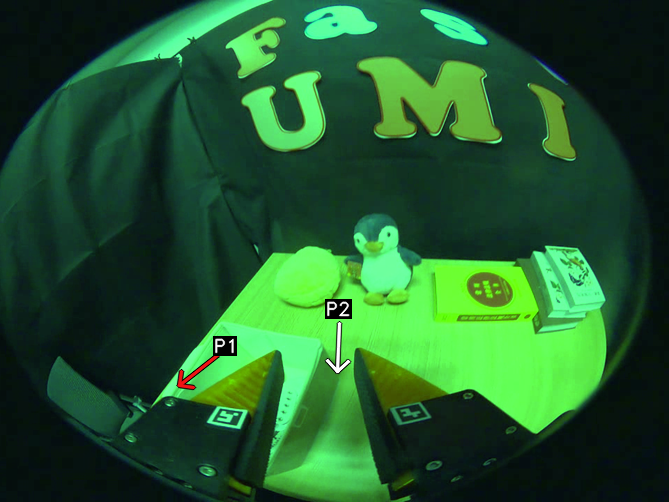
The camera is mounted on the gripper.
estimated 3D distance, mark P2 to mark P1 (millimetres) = 278
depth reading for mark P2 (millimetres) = 367
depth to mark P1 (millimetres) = 223
